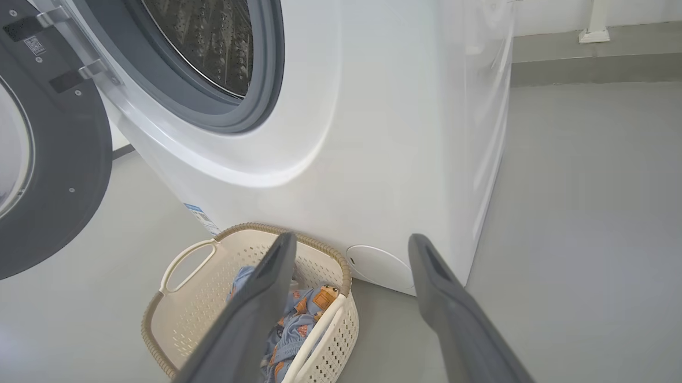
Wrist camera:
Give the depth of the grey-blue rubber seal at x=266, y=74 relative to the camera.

30.0 cm.

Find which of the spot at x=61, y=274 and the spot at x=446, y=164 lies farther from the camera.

The spot at x=61, y=274.

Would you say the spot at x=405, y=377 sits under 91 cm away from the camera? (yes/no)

Yes.

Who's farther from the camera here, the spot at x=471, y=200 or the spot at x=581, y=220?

The spot at x=581, y=220.

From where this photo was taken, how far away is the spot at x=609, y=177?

52.6 cm.

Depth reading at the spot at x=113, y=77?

44.6 cm.

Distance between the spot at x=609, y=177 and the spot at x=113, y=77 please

87.8 cm.

